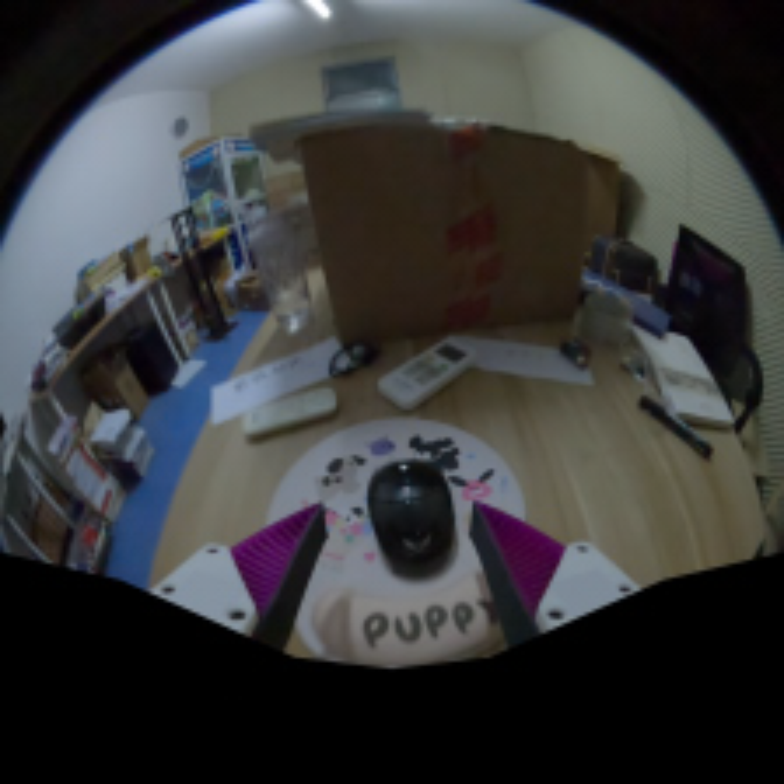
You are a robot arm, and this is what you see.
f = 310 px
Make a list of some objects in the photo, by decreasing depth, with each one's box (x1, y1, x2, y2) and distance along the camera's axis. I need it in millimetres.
1. white paper sheet: [458, 336, 595, 385]; 409 mm
2. clear plastic cup: [248, 214, 312, 332]; 407 mm
3. white paper sheet: [210, 340, 340, 424]; 403 mm
4. white remote control: [378, 340, 476, 410]; 376 mm
5. white remote control: [245, 388, 336, 438]; 353 mm
6. cardboard box: [301, 122, 616, 343]; 349 mm
7. round mouse pad: [266, 416, 525, 662]; 286 mm
8. black computer mouse: [368, 462, 455, 578]; 206 mm

